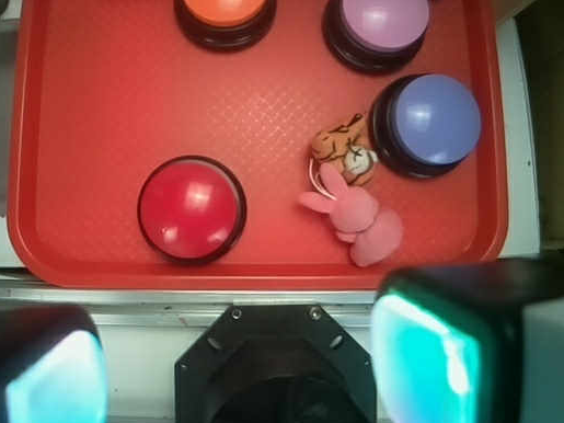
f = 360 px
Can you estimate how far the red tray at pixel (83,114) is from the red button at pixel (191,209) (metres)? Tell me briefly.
About 0.130 m apart.
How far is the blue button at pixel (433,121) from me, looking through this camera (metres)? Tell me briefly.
Around 0.279 m.
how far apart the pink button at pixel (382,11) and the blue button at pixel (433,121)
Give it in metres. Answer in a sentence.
I'd say 0.094 m.
